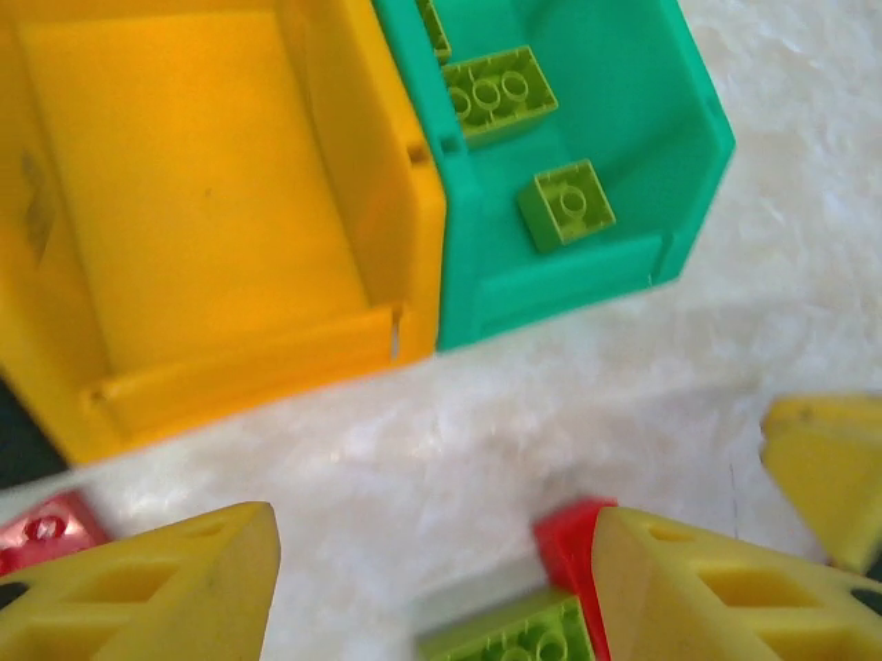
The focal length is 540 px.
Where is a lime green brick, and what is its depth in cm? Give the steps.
Pixel: (565, 205)
Opposite edges: (526, 220), (602, 188)
Size in pixels = √((602 − 526)² + (220 − 188)²) = 82 px
Actual size ≈ 3.6 cm
Depth = focal length × actual size / size in pixels = 540 × 3.6 / 82 = 23.7 cm
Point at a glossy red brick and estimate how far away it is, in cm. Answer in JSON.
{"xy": [565, 533], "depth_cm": 21.3}
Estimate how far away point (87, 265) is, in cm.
19.5
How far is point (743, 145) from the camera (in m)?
0.314
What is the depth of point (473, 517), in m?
0.226
